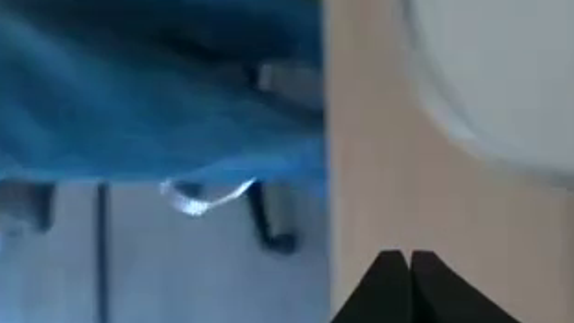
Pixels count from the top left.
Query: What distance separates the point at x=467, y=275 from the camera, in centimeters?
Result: 8.3 centimeters
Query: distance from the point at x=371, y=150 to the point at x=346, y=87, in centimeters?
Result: 2.5 centimeters
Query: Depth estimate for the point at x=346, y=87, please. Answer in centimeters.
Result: 21.5 centimeters
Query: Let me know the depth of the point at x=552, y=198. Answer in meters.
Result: 0.164 meters
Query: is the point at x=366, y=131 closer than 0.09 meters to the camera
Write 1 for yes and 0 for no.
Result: 0
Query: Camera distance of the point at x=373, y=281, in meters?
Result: 0.082 meters
